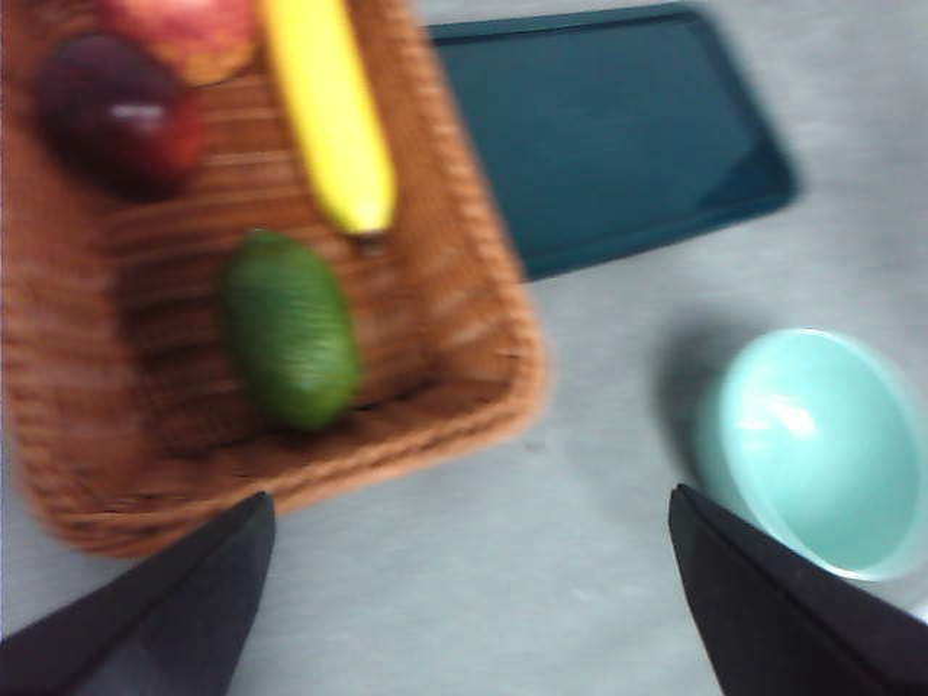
I'm about to grab the avocado. How wide is it?
To grasp the avocado, the gripper must open about 0.051 metres.
Please compute the straight-line distance between the dark red-purple fruit at (118, 112) and the brown wicker basket at (479, 350).
distance from the dark red-purple fruit to the brown wicker basket is roughly 0.173 metres
For this image, determine the depth of the dark flat tray.
From where the picture was taken, the dark flat tray is about 0.405 metres away.
Okay, and how long is the avocado?
Lengthwise, the avocado comes in at around 0.084 metres.
